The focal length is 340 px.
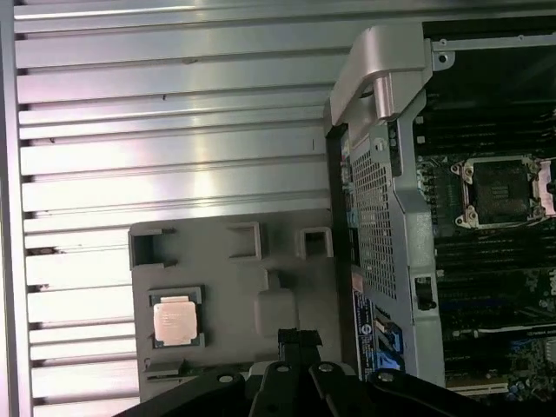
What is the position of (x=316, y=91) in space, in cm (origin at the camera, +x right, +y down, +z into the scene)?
(4.3, -13.5, 38.2)

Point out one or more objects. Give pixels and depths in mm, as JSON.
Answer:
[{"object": "cpu", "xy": [174, 320], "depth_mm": 347}]

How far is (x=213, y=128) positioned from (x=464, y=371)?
36.9 cm

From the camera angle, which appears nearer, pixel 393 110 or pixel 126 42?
pixel 393 110

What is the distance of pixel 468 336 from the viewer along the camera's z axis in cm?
29.8

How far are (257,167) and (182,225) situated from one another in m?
0.103

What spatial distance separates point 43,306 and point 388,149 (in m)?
0.381

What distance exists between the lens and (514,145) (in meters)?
0.363

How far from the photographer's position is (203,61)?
0.380 metres

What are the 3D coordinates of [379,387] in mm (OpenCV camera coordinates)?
(31, 53, 104)

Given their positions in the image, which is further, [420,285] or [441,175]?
[441,175]

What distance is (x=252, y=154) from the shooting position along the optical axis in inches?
14.85

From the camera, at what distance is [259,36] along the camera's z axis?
38.2 cm

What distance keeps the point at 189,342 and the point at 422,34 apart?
1.090ft

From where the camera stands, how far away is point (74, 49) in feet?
1.237

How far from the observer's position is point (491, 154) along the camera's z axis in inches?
14.31

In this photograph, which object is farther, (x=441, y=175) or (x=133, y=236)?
(x=441, y=175)

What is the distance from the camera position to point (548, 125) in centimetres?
35.9
